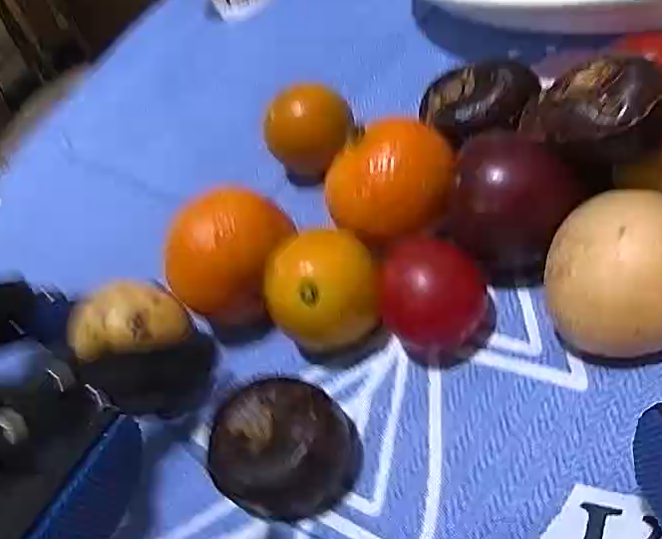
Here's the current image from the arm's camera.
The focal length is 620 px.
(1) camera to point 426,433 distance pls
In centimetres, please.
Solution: 16.3 centimetres
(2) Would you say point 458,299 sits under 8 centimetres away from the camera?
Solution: Nope
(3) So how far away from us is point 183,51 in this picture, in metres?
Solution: 0.438 metres
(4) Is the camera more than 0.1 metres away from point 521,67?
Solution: Yep
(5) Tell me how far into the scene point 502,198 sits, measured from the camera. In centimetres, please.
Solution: 16.2 centimetres
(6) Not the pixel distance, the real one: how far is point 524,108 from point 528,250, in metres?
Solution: 0.065 metres
